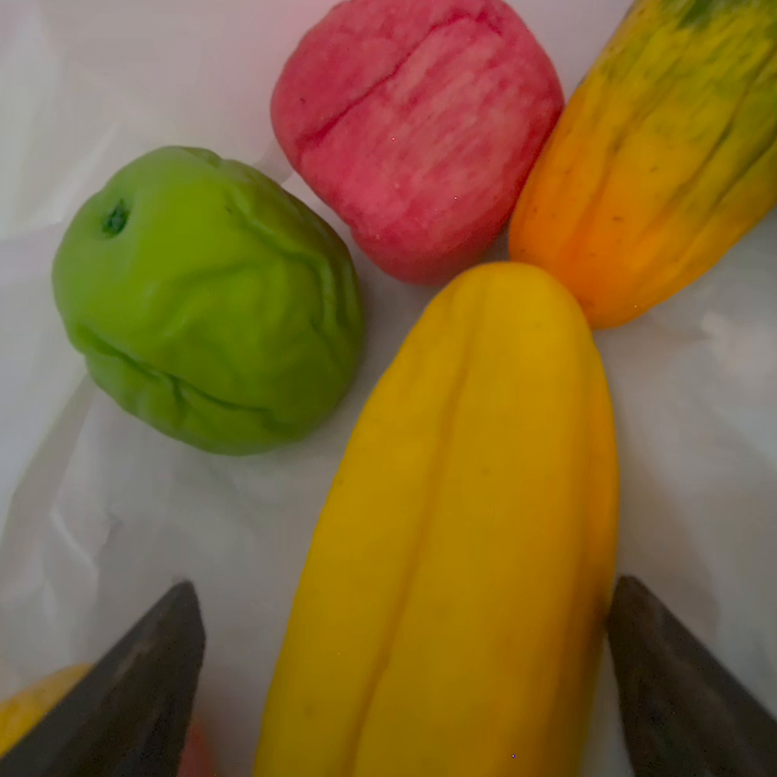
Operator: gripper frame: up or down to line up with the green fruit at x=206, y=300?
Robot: up
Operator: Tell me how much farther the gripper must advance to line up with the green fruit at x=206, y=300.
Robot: ~42 millimetres
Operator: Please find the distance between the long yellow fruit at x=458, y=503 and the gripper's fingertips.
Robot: ~26 millimetres
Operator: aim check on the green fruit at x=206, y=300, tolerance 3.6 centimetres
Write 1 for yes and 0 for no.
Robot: 0
